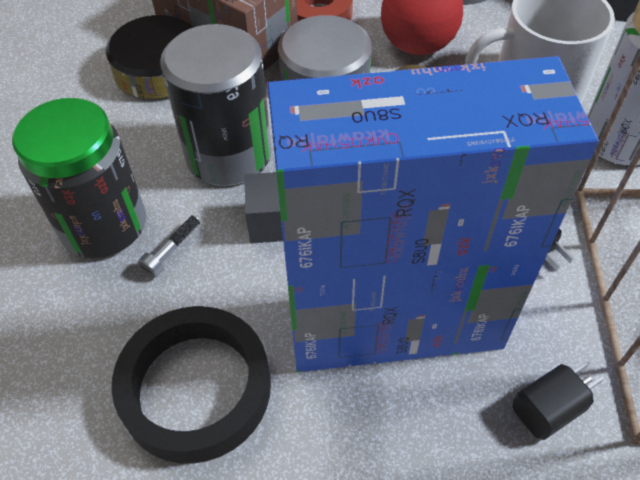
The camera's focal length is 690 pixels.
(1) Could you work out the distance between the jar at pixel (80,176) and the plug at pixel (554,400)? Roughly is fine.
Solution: 34cm
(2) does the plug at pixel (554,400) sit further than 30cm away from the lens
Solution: yes
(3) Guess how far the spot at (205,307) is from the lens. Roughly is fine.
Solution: 48cm
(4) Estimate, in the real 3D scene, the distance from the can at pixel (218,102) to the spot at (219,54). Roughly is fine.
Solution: 4cm
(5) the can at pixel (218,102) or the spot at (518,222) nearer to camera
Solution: the spot at (518,222)
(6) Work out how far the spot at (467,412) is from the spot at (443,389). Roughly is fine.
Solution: 2cm
